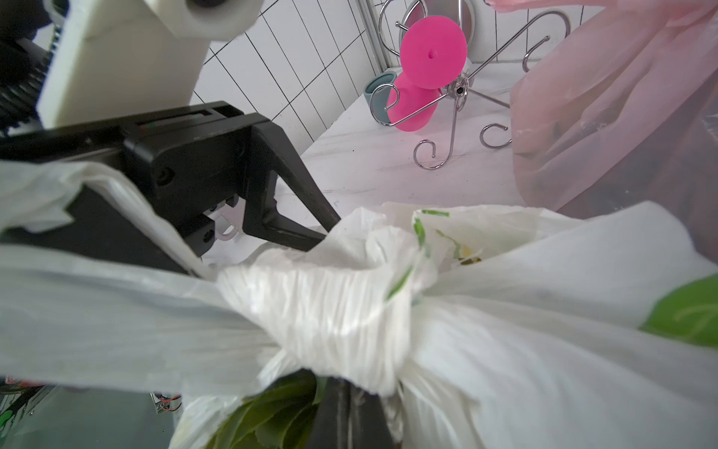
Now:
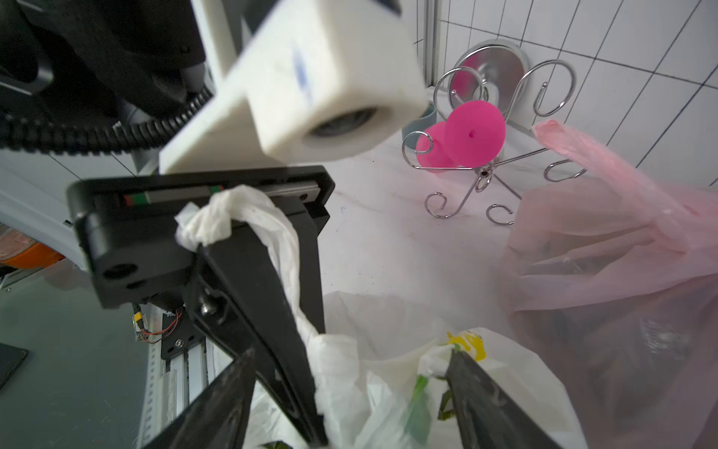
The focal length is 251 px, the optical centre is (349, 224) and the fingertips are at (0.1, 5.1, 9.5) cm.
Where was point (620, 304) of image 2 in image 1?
[670, 121]
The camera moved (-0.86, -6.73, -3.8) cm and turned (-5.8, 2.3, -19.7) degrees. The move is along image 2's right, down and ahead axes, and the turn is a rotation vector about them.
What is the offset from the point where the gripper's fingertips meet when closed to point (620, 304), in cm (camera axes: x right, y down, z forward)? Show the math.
Same point in image 1: (670, 121)
Lens distortion: small, but non-square pixels can throw off triangulation
Depth by eye: about 20.9 cm
Right of the camera: about 22.6 cm
Down from the camera: about 6.2 cm
From the fingertips = (right, down, depth) - fingertips = (22.6, 6.2, 20.9) - (0.1, 5.1, 9.5) = (22.5, 1.1, 11.4) cm
If I closed now, would that point be between the fingertips? no
